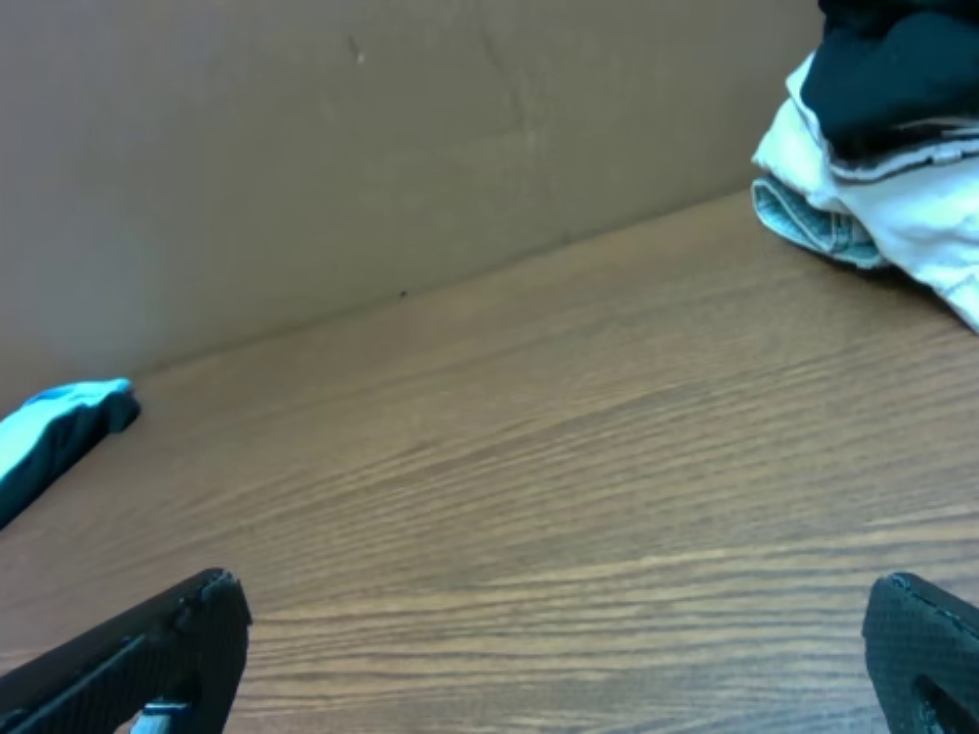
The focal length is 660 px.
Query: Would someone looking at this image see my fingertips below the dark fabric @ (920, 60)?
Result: Yes.
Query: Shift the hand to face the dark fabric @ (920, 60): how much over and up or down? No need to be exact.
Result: Jog 7 inches to the right and 3 inches up.
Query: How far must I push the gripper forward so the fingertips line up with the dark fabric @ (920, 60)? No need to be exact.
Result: I'd say 11 inches.
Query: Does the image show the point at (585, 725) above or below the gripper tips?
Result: The point at (585, 725) appears below the gripper tips in the image.
